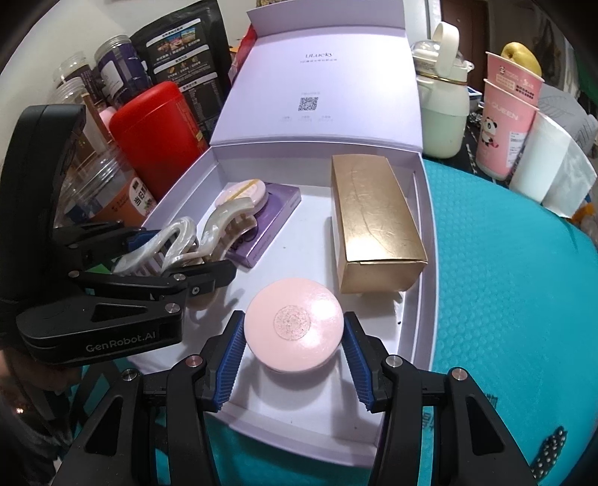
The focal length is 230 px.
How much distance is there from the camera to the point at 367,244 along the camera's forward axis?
0.372 feet

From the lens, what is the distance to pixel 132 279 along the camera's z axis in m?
0.096

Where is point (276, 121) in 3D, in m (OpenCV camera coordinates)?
(-0.018, -0.136, 0.205)

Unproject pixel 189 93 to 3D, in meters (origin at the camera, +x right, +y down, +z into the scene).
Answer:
(-0.149, -0.230, 0.243)

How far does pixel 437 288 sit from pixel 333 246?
104 mm

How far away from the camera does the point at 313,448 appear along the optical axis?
0.243ft

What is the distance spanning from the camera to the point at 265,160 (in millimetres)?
229

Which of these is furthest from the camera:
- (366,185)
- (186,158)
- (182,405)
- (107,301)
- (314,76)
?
(186,158)

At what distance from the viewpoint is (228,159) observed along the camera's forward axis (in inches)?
9.48

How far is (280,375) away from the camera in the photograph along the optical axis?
139 mm

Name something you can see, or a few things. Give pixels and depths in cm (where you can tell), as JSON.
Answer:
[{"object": "round pink jar", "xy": [295, 329], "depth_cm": 10.5}, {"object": "black pouch", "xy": [187, 64]}, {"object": "purple flat box", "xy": [273, 217], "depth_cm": 19.9}, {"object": "open lilac gift box", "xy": [422, 299], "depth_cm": 11.3}, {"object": "pale kettle", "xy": [445, 105], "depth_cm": 18.2}, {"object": "gold carton", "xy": [374, 224], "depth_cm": 12.0}]

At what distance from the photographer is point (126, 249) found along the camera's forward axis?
0.465 ft

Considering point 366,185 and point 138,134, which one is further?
point 138,134

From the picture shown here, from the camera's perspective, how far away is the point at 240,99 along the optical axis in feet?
0.736

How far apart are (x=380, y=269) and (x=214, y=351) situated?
0.286ft

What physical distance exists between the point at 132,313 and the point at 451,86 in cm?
34.2

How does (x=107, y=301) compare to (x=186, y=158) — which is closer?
(x=107, y=301)

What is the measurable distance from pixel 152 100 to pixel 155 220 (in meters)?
0.136
